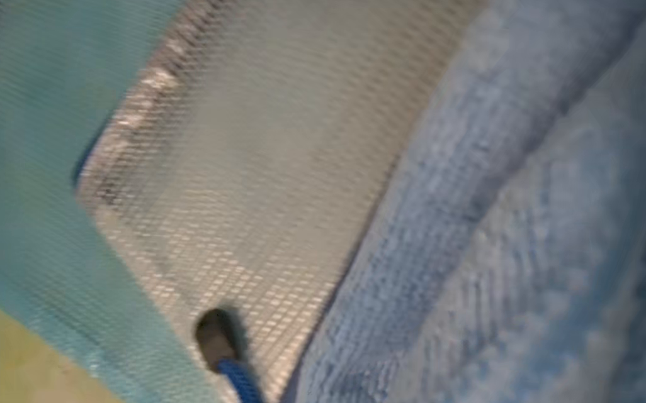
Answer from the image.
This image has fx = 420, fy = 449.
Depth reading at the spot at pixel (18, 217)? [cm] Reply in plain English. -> Measured from the camera, the spot at pixel (18, 217) is 19.8 cm away.
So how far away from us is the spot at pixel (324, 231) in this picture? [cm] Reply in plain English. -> The distance between the lens and the spot at pixel (324, 231) is 12.5 cm.
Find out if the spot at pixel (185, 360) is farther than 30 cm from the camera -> no
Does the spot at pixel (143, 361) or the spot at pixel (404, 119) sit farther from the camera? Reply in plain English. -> Of the spot at pixel (143, 361) and the spot at pixel (404, 119), the one farther from the camera is the spot at pixel (143, 361).
